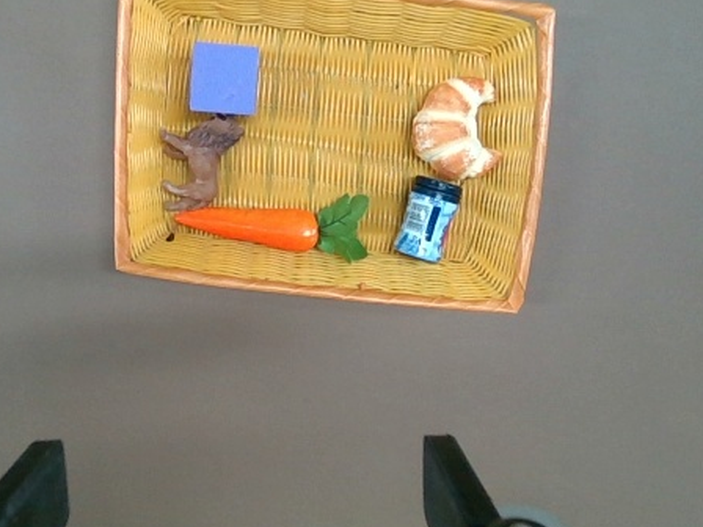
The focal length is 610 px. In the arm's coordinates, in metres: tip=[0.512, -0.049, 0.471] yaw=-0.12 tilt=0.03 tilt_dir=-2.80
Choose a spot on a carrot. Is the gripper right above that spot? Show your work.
Carrot: pixel (289, 229)
Going straight down, the gripper lands at: (284, 228)
Gap right in the picture ≈ 0.004 m
Gap up in the picture ≈ -0.002 m
Picture right, in the arm's axes = (cos(yaw), sin(yaw)) = (cos(-0.12), sin(-0.12)) = (0.993, -0.120)
Picture up, in the arm's axes = (-sin(yaw), cos(yaw)) = (0.120, 0.993)
Move = gap right × picture right + gap up × picture up = 0.004 × (0.993, -0.120) + (-0.002) × (0.120, 0.993) = (0.004, -0.002) m
Target = tip + move = (0.512, -0.049) + (0.004, -0.002) = (0.516, -0.051) m
Length of the move = √(0.004² + (-0.002)²) = 0.004 m
Lined up (within 0.02 m)? 0.004 < 0.02, so yes
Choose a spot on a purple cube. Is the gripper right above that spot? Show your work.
Purple cube: pixel (226, 69)
Going straight down, the gripper lands at: (284, 228)
Gap right in the picture ≈ -0.049 m
Gap up in the picture ≈ 0.148 m
Picture right, in the arm's axes = (cos(yaw), sin(yaw)) = (cos(-0.12), sin(-0.12)) = (0.993, -0.120)
Picture up, in the arm's axes = (-sin(yaw), cos(yaw)) = (0.120, 0.993)
Move = gap right × picture right + gap up × picture up = -0.049 × (0.993, -0.120) + 0.148 × (0.120, 0.993) = (-0.031, 0.153) m
Target = tip + move = (0.512, -0.049) + (-0.031, 0.153) = (0.481, 0.104) m
Length of the move = √((-0.031)² + 0.153²) = 0.156 m
Lined up (within 0.02 m)? 0.156 ≥ 0.02, so no
